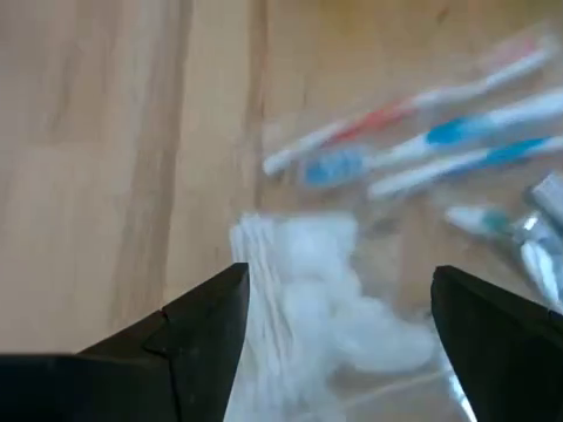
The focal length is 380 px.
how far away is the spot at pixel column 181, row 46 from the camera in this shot 22.9 centimetres
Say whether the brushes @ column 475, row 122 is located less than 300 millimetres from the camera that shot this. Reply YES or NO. YES
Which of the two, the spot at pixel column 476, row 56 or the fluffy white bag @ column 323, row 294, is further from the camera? the spot at pixel column 476, row 56
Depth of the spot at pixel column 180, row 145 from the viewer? 20.9 centimetres
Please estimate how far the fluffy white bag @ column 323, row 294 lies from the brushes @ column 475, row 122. 11.4 centimetres
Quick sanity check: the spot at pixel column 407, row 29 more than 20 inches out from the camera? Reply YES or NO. NO
